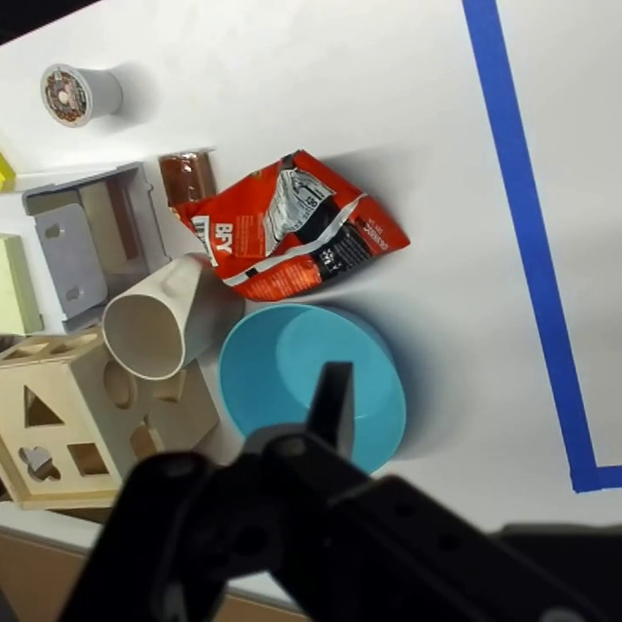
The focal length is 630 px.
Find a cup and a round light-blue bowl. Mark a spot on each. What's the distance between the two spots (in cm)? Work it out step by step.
Cup: at (168, 320), depth: about 56.4 cm
Round light-blue bowl: at (290, 335), depth: about 59.8 cm
Difference across the image: about 10.4 cm
Depth difference = 59.8 - 56.4 = 3.4 cm
Straight-line distance = sqrt(difference across the image^2 + depth difference^2) = sqrt(10.4^2 + 3.4^2) = 10.9 cm
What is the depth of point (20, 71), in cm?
57.5
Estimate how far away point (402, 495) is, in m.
0.095
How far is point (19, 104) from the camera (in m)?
0.590
